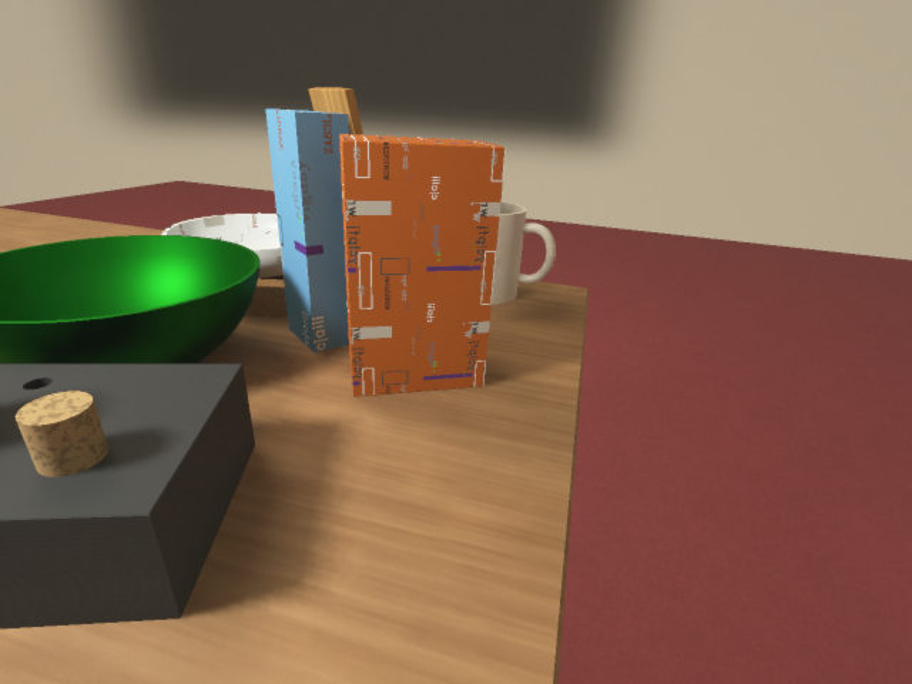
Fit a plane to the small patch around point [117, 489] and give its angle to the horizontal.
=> 0 deg
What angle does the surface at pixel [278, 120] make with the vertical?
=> 0 deg
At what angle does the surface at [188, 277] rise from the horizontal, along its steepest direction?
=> 60 deg
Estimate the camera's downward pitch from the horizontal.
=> 26 deg
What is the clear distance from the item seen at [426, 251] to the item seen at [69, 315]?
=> 6.3 cm
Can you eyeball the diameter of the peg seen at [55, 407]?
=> 2.3 cm
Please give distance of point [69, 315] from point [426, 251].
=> 29.9 cm
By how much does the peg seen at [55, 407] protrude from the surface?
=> 2.3 cm
